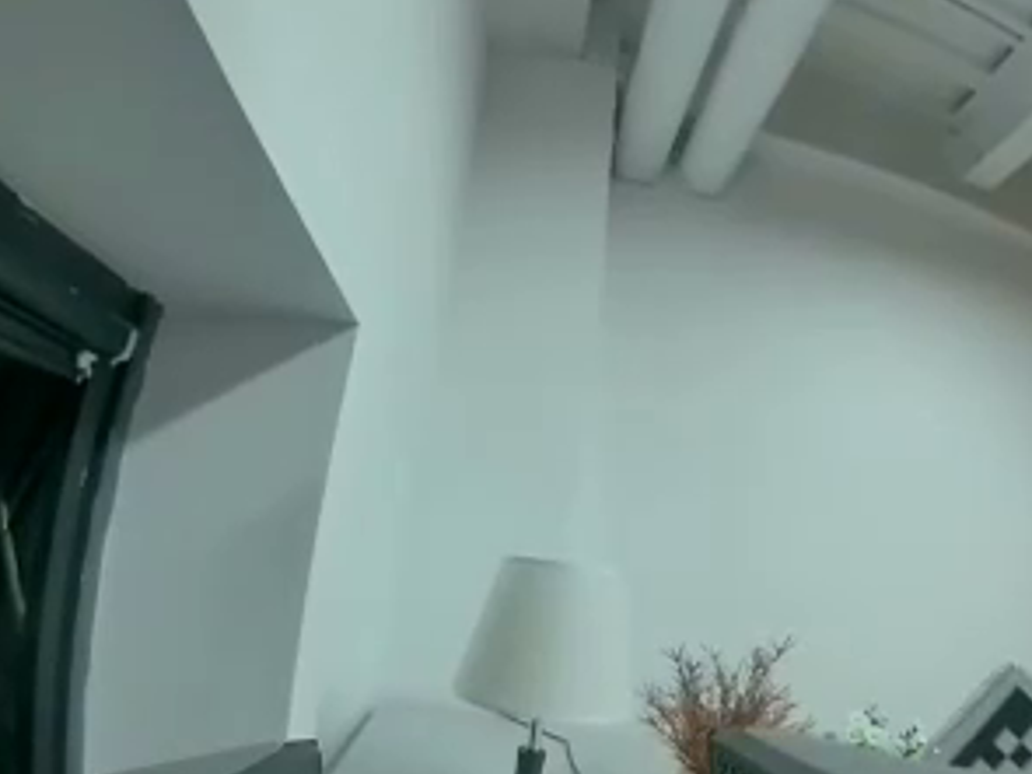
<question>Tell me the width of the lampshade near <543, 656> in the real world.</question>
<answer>approximately 16.9 centimeters</answer>
